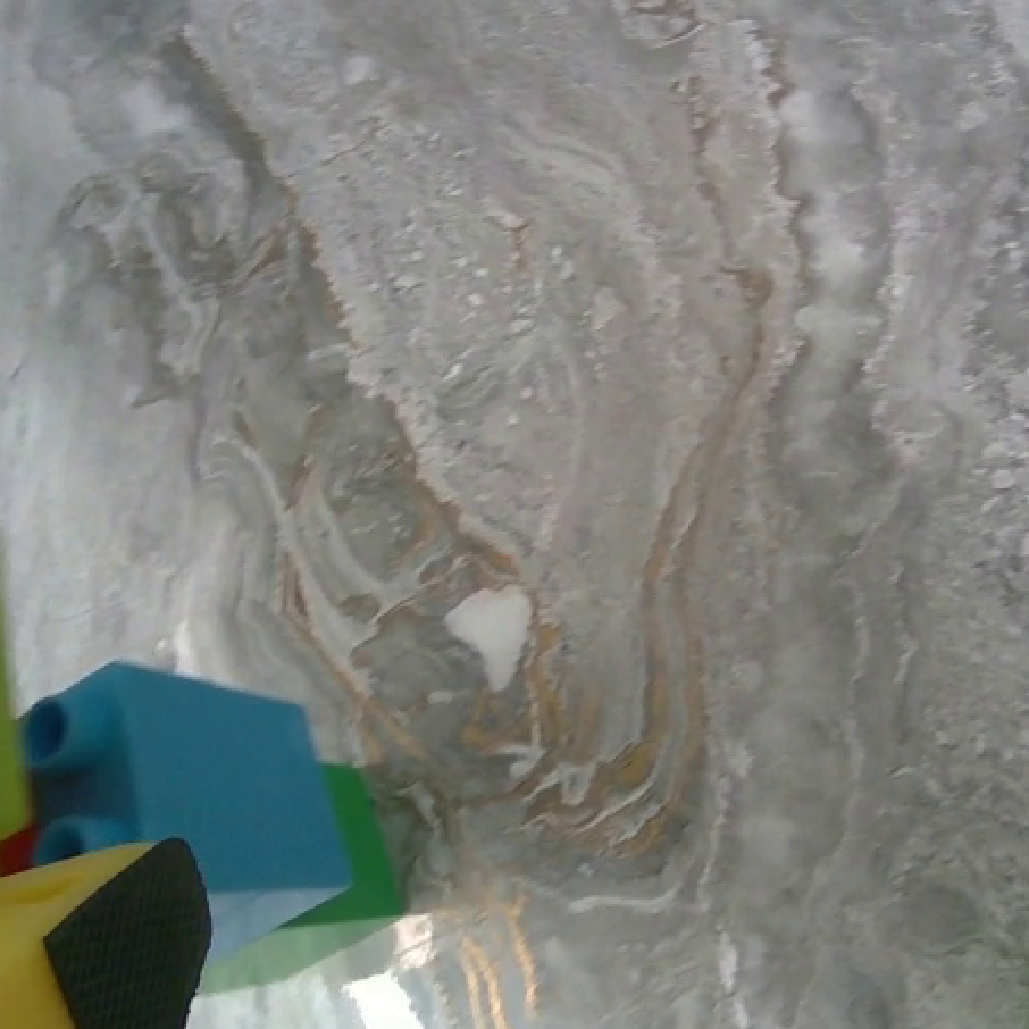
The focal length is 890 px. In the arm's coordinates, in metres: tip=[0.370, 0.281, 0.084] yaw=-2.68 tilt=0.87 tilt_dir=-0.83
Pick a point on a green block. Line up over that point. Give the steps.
Green block: pixel (371, 902)
Spot straight below the gripper: (741, 884)
Gap right in the image: about -0.068 m
Gap up in the image: about -0.003 m
Image right, in the arm's axes = (cos(yaw), sin(yaw)) = (cos(-2.68), sin(-2.68)) = (-0.895, -0.445)
Image up, in the arm's axes = (-sin(yaw), cos(yaw)) = (0.445, -0.895)
Move = gap right * image right + gap up * image up = -0.068 * (-0.895, -0.445) + (-0.003) * (0.445, -0.895) = (0.060, 0.033) m
Goal = tip + move = (0.370, 0.281) + (0.060, 0.033) = (0.430, 0.314) m
Length of the move = sqrt(0.060^2 + 0.033^2) = 0.068 m
Lined up to begin with (within 0.02 m)? 0.068 >= 0.02, so no
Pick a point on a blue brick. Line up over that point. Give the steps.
Blue brick: pixel (144, 755)
Spot straight below the gripper: (741, 884)
Gap right in the image: about -0.073 m
Gap up in the image: about 0.017 m
Image right, in the arm's axes = (cos(yaw), sin(yaw)) = (cos(-2.68), sin(-2.68)) = (-0.895, -0.445)
Image up, in the arm's axes = (-sin(yaw), cos(yaw)) = (0.445, -0.895)
Move = gap right * image right + gap up * image up = -0.073 * (-0.895, -0.445) + 0.017 * (0.445, -0.895) = (0.073, 0.017) m
Goal = tip + move = (0.370, 0.281) + (0.073, 0.017) = (0.443, 0.298) m
Length of the move = sqrt(0.073^2 + 0.017^2) = 0.075 m
Lined up to begin with (within 0.02 m)? 0.075 >= 0.02, so no
